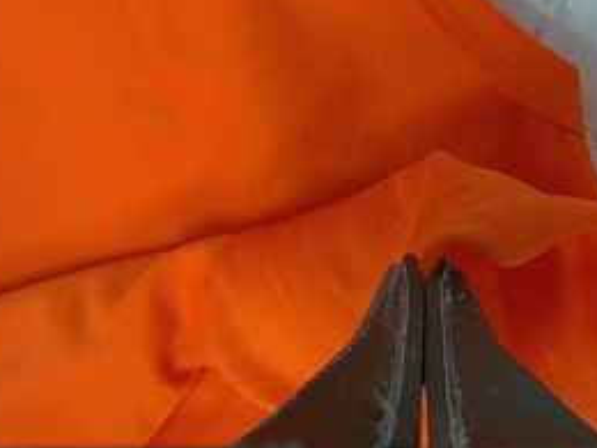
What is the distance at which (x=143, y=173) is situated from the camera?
27.3 cm

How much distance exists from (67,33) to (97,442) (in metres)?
0.125

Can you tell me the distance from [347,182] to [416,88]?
0.106 ft

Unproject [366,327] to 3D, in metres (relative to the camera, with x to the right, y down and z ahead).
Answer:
(0.009, 0.013, 0.115)

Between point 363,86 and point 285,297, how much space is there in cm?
5.9

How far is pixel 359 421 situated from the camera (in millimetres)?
85

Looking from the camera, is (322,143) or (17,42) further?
(17,42)

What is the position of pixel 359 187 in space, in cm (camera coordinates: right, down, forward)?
(1.7, -1.0, 24.2)

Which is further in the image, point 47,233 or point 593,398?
point 47,233

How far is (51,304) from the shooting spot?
11.45 inches

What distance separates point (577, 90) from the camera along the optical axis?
0.211 m

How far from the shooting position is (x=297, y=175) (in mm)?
248

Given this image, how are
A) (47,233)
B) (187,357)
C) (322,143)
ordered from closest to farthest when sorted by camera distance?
(322,143), (187,357), (47,233)

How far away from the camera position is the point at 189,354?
26.7 cm

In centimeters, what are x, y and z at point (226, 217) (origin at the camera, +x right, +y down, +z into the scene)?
(-2.0, -0.2, 26.3)

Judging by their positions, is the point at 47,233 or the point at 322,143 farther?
the point at 47,233

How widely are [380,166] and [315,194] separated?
2.1 cm

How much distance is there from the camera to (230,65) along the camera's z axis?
249mm

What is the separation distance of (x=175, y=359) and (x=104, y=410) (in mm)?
34

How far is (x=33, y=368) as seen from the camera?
297mm

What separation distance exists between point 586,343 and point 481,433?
10.7 centimetres

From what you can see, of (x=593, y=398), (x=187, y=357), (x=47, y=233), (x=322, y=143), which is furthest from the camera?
(x=47, y=233)

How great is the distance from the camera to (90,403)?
0.290 metres
